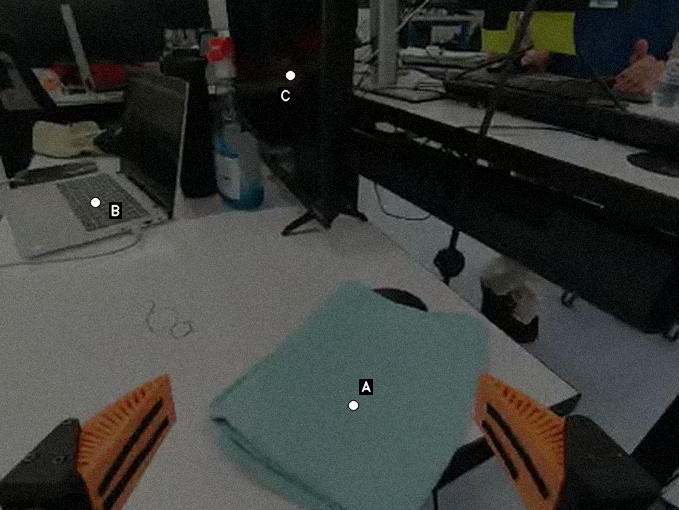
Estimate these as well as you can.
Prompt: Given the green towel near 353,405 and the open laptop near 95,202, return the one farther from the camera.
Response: the open laptop

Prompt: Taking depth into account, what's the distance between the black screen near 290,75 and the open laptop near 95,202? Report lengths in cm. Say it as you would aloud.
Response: forty-three centimetres

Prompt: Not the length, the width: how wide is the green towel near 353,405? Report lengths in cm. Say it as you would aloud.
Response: nineteen centimetres

